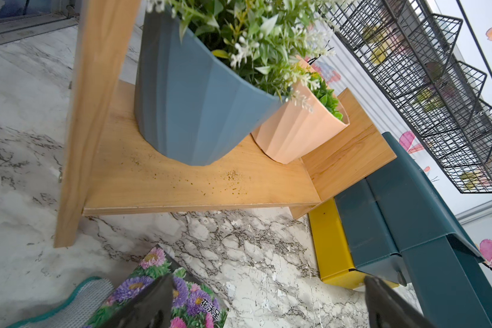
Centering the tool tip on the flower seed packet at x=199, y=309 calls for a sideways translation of 72 mm to the left.
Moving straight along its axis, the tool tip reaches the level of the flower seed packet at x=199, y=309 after 67 mm.
